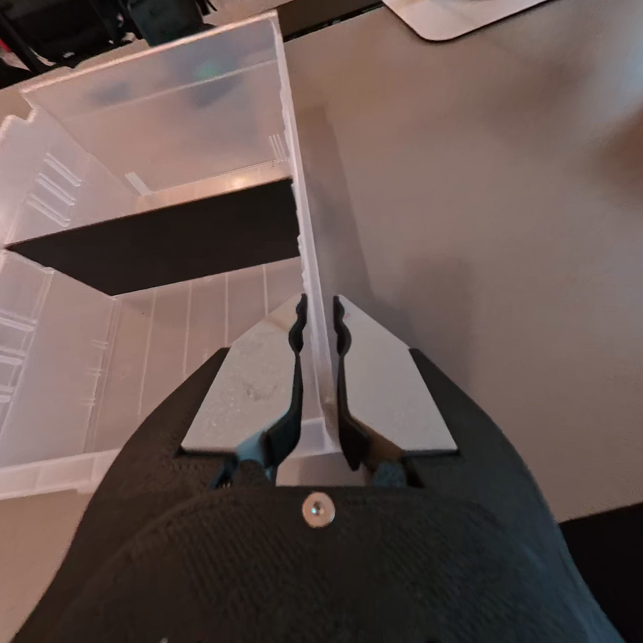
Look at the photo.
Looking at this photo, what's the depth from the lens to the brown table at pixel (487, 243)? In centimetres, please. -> From where the picture was taken, the brown table at pixel (487, 243) is about 21.1 centimetres away.
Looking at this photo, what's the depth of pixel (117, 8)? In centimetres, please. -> From where the picture was taken, pixel (117, 8) is about 145.6 centimetres away.
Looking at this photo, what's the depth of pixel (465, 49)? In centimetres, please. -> From where the picture was taken, pixel (465, 49) is about 30.6 centimetres away.
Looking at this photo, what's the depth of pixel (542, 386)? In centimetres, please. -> From where the picture was taken, pixel (542, 386) is about 16.8 centimetres away.
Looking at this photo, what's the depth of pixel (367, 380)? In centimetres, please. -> From where the picture was taken, pixel (367, 380) is about 8.2 centimetres away.
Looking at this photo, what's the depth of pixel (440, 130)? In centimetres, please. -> From where the picture was taken, pixel (440, 130) is about 26.5 centimetres away.
